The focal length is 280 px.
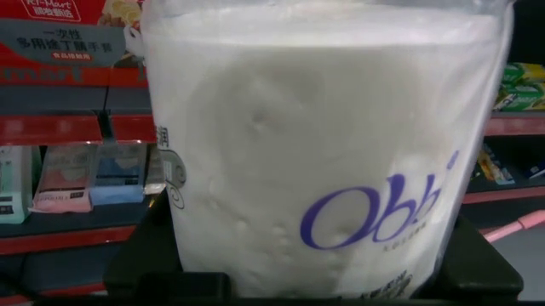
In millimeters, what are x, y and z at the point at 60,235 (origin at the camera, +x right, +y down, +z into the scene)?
(-480, 189, 648)

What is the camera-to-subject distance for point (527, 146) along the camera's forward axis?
3.630ft

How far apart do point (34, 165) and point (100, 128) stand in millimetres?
456

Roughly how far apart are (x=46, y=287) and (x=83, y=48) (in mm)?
967

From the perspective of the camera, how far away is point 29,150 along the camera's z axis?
64.6 centimetres

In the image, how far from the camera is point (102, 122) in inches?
14.06

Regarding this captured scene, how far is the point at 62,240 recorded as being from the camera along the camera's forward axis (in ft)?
2.15

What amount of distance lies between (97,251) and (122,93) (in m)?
0.83

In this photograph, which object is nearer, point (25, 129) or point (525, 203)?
point (25, 129)

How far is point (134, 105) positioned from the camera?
0.36 metres

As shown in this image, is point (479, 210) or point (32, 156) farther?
point (479, 210)

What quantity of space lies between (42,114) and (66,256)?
0.85 meters

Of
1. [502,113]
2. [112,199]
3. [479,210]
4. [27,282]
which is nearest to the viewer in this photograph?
[502,113]

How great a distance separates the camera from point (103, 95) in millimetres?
366

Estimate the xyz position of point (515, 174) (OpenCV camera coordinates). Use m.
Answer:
(0.927, 0.076, 1.040)

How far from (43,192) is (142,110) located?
48.3 centimetres

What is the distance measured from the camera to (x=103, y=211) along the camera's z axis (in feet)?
2.25

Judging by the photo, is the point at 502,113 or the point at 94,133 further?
the point at 502,113

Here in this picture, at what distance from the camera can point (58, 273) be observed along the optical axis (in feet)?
3.10

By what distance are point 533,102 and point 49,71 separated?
822 mm

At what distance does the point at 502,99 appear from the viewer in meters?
0.52

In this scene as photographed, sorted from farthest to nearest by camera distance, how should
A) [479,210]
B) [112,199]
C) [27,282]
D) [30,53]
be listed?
[479,210] → [27,282] → [112,199] → [30,53]

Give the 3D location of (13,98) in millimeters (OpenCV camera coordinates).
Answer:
(-306, -68, 338)
